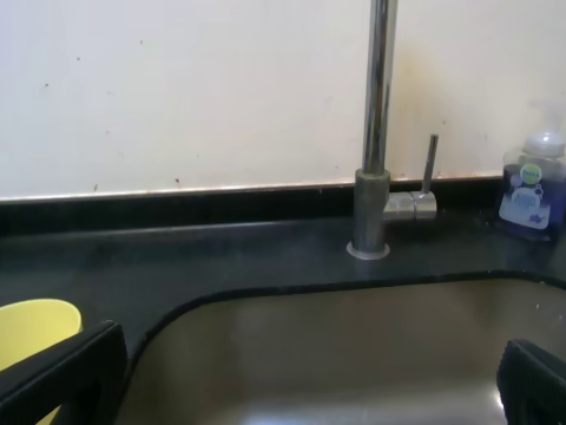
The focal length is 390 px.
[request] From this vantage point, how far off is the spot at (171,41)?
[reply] ~40.1 cm
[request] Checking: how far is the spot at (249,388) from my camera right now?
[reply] ~38.5 cm
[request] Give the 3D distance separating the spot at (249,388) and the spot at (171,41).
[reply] ~35.8 cm
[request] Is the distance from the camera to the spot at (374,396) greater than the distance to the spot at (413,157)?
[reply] no
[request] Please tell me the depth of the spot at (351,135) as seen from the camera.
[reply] ~44.6 cm
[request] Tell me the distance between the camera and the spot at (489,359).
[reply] ~39.6 cm
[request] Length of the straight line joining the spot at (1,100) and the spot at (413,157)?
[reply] ~45.6 cm
